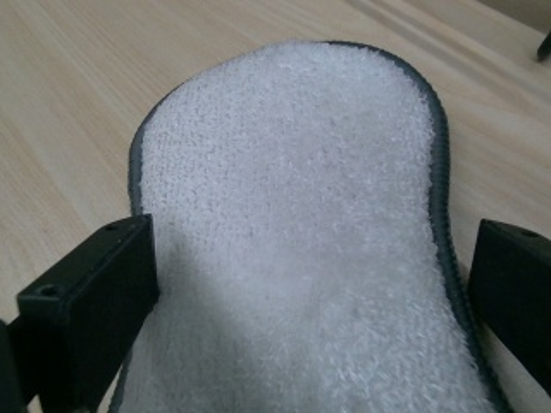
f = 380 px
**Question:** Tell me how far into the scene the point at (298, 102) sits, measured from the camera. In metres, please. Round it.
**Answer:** 0.11

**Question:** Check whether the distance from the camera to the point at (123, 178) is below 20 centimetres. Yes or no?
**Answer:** yes

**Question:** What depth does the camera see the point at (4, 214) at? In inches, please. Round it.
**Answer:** 5

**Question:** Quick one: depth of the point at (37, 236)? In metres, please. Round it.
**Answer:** 0.13

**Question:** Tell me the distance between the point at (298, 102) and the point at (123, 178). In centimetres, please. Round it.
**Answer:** 7

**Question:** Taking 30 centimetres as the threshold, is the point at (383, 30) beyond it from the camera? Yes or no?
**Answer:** no

